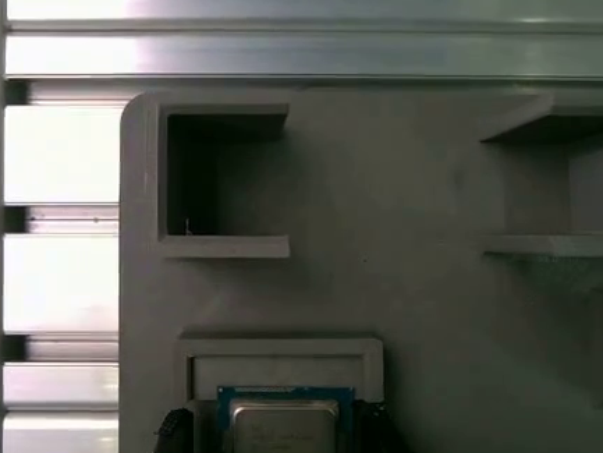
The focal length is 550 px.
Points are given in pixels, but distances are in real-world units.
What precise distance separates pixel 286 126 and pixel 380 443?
9.1cm

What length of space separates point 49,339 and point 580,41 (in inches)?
7.61

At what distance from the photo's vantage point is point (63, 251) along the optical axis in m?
0.17

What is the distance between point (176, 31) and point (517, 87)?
0.11 metres

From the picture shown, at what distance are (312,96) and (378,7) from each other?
1.49 inches

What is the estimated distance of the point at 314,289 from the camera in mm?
166

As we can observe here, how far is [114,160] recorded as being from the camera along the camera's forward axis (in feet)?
0.55

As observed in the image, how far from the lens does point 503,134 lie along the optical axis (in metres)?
0.16

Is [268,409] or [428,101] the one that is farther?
[428,101]

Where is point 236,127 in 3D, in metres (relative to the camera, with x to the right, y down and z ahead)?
(-0.018, -0.026, 0.145)

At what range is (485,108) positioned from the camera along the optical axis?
0.17 meters

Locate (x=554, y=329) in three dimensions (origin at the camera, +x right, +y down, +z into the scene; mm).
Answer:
(76, 31, 174)

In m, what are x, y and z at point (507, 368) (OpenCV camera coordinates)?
(0.061, 0.043, 0.172)

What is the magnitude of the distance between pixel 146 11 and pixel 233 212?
0.07 metres

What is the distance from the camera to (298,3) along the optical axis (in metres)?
0.17

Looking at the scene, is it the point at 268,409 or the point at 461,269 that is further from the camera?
the point at 461,269

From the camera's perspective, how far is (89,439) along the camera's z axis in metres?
0.17

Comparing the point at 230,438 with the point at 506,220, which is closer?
the point at 230,438

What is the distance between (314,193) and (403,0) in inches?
2.71

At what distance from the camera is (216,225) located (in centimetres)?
16.3

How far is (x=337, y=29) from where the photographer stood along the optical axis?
0.573 feet
